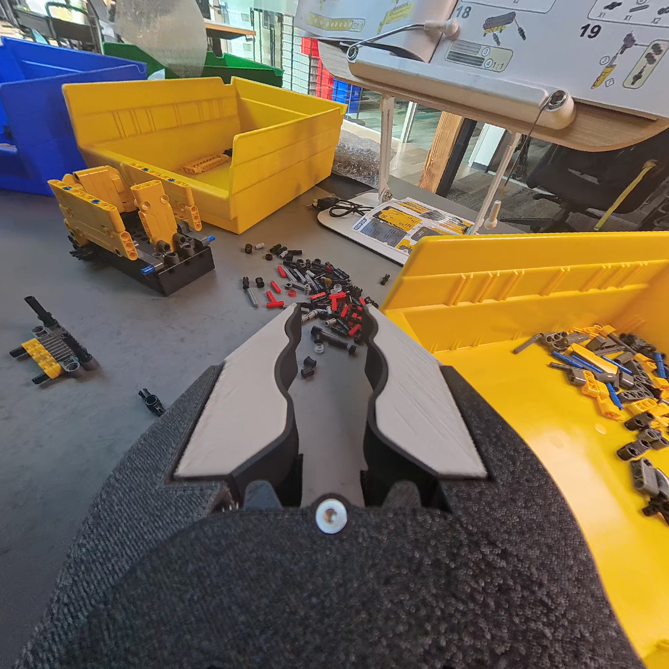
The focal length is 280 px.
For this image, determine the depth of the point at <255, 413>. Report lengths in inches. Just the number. 3
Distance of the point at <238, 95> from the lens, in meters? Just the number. 0.48
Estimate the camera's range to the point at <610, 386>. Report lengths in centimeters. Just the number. 23
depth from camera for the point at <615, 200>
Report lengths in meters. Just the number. 1.48
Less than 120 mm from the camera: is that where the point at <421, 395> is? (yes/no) Yes.
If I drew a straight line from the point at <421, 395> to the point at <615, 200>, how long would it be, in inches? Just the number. 84
